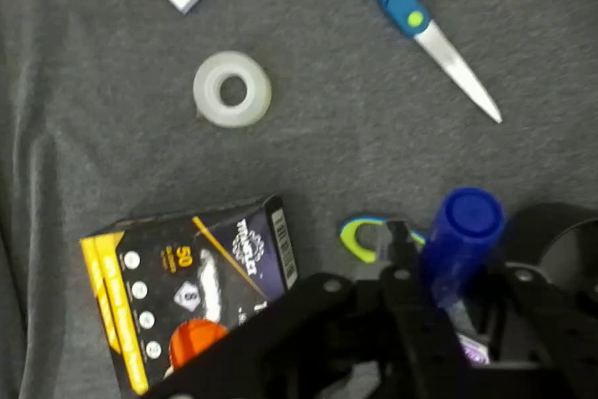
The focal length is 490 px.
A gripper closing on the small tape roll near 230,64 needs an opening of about 5.6cm.
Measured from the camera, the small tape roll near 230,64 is 35.3cm away.
